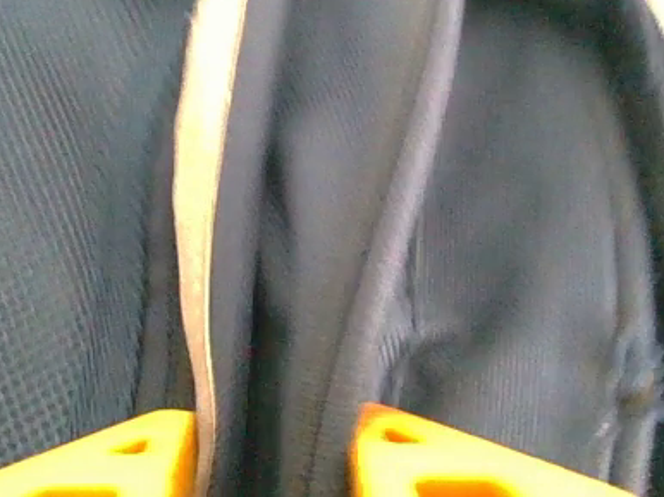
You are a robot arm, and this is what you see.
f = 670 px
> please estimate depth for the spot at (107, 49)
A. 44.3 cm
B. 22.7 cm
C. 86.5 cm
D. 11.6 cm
D
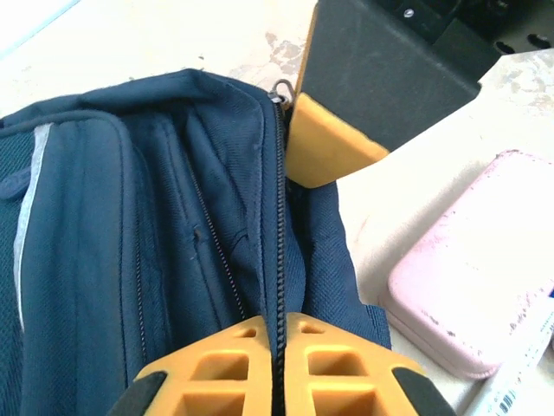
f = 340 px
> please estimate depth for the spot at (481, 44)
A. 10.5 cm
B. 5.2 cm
A
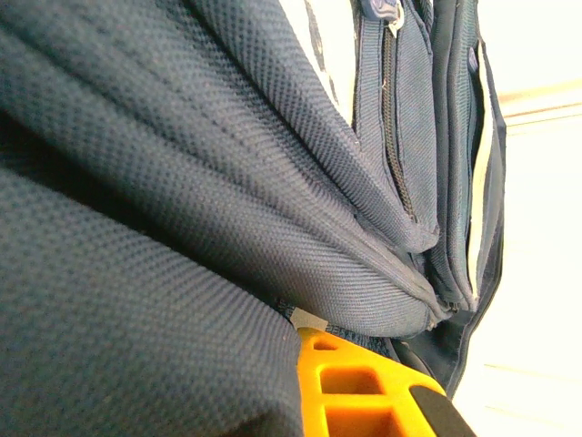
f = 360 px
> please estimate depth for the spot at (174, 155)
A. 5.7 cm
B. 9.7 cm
A
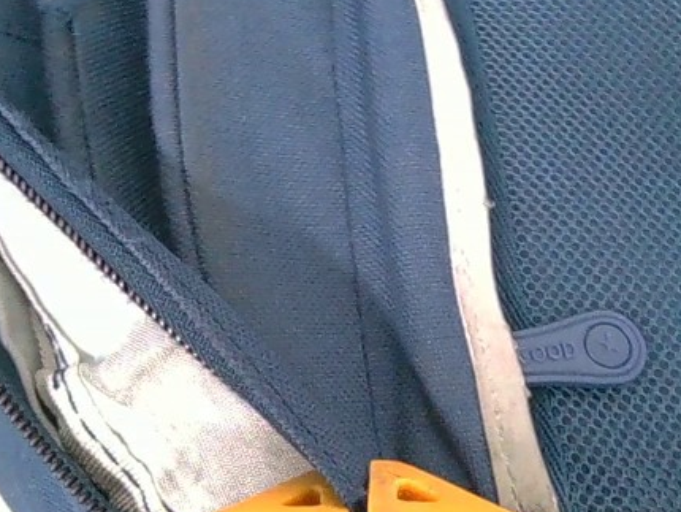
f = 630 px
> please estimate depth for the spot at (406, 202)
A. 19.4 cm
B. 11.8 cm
B
